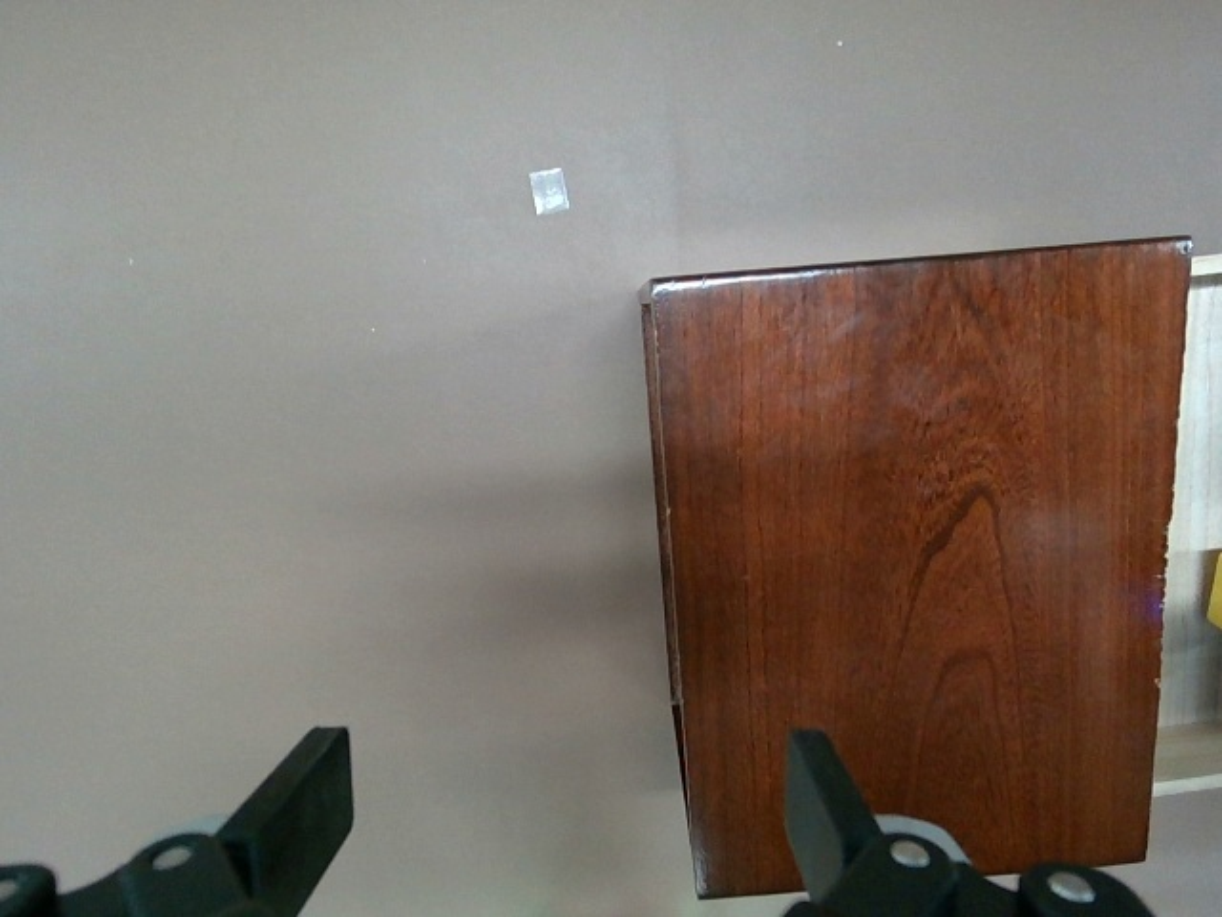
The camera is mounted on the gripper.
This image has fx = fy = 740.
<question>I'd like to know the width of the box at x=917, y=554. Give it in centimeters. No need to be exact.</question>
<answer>26 centimeters</answer>
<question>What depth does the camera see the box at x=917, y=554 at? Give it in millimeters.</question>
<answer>374 millimeters</answer>
